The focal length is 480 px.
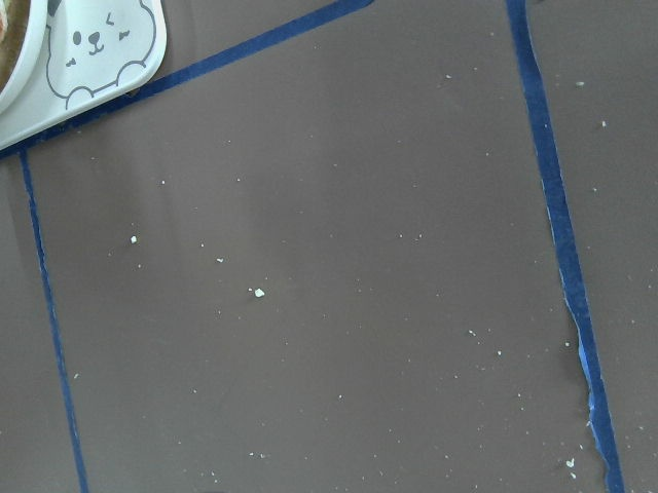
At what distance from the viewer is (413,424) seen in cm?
28.4

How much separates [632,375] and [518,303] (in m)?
0.063

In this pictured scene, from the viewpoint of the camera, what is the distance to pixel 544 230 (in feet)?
0.821

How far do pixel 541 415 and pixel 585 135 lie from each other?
0.490 ft

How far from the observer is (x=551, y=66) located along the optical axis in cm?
24.5

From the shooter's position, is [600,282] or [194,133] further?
[194,133]

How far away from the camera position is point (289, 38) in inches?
11.89

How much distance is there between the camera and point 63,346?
0.401 m

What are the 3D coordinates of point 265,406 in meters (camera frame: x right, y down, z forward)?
(-0.044, 0.110, 0.325)

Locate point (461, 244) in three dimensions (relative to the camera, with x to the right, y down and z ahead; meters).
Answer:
(0.074, 0.000, 0.268)

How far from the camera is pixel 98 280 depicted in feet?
1.248

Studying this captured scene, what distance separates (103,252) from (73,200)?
0.052 m

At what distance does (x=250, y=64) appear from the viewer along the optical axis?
314 millimetres

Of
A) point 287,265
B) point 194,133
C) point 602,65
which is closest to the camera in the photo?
point 602,65

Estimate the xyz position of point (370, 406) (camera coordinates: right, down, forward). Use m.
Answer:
(0.025, 0.100, 0.295)

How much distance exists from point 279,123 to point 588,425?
24.9 centimetres

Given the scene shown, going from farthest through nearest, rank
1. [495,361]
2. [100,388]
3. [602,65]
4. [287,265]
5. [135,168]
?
[100,388]
[135,168]
[287,265]
[495,361]
[602,65]

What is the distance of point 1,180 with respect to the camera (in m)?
0.421

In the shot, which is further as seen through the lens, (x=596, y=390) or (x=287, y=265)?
(x=287, y=265)

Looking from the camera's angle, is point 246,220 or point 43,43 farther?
point 43,43

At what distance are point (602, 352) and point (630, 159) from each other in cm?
9.8

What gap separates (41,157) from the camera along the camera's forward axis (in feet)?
1.305

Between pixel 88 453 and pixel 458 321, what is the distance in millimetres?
328
